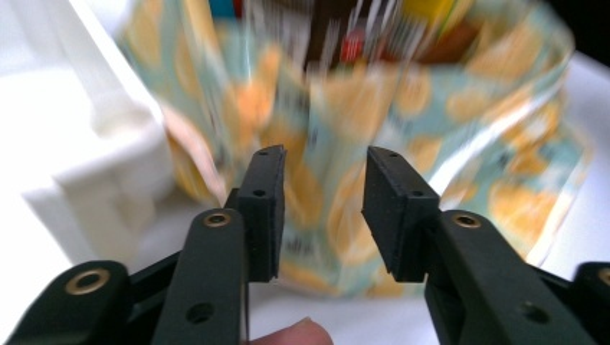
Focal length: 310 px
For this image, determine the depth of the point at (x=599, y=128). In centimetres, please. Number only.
26.3
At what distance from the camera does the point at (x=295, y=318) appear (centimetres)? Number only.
13.7
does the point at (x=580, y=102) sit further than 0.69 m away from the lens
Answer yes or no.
no
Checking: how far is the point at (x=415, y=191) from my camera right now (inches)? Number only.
3.1
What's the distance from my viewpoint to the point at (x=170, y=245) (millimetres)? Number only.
146
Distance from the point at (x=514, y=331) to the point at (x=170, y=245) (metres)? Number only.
0.138
